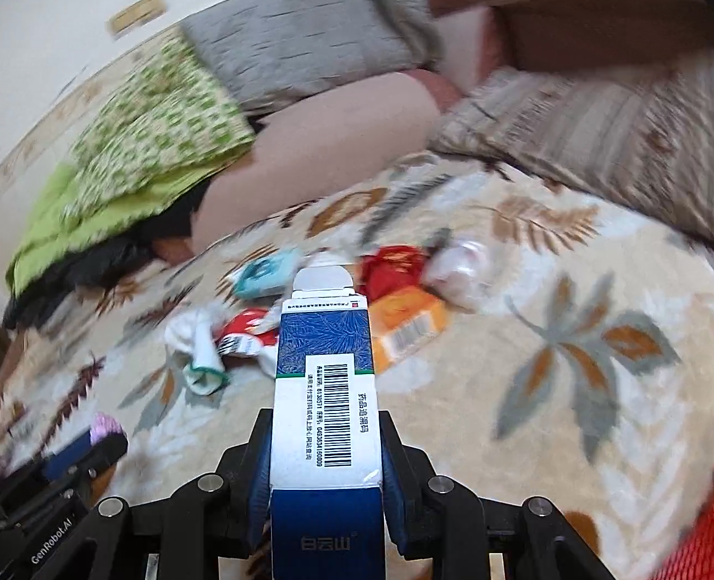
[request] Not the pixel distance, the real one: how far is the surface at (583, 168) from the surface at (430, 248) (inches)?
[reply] 10.7
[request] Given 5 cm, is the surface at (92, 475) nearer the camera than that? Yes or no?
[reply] no
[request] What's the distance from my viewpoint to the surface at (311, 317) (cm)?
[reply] 12.9
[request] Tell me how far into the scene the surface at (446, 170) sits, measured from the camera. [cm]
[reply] 56.0
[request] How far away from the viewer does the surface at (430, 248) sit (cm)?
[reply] 36.5
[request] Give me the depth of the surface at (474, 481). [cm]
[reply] 15.3
